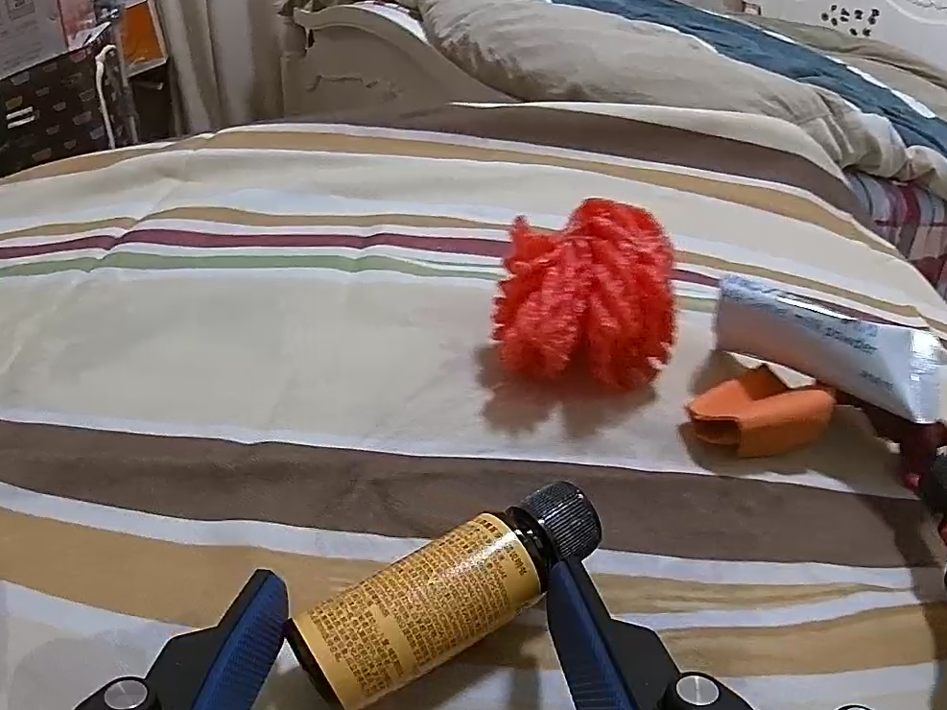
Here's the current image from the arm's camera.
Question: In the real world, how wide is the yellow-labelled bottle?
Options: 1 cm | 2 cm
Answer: 2 cm

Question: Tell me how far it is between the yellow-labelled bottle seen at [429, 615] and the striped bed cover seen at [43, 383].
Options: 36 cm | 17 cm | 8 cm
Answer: 17 cm

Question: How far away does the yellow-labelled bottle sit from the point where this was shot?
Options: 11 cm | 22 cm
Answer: 11 cm

